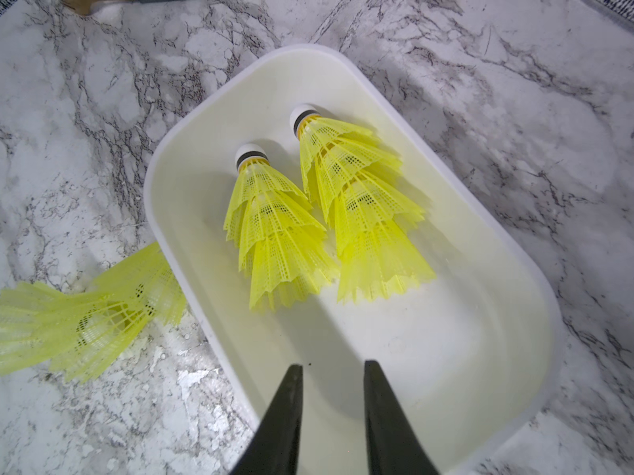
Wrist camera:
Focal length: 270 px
Operator: Depth reading at pixel column 113, row 202?
(A) 43.7 cm (B) 71.4 cm (C) 116.7 cm (D) 26.8 cm
Robot: D
Operator: What's the camera depth reading for pixel column 289, row 353?
(A) 20.4 cm (B) 31.8 cm
Robot: A
Operator: Given 9 cm, is pixel column 472, row 284 nearer the camera than that?
(A) No (B) Yes
Robot: A
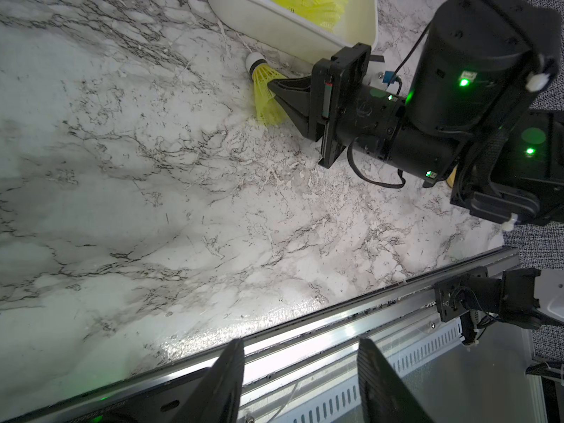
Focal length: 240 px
Operator: Depth reading at pixel column 100, row 252?
(A) 11.9 cm (B) 22.7 cm
Robot: B
Operator: What's the camera depth reading for pixel column 332, row 75?
(A) 19.2 cm (B) 11.9 cm
Robot: A
Operator: Given 60 cm, is pixel column 521, row 312 nearer the camera than that?
(A) Yes (B) No
Robot: A
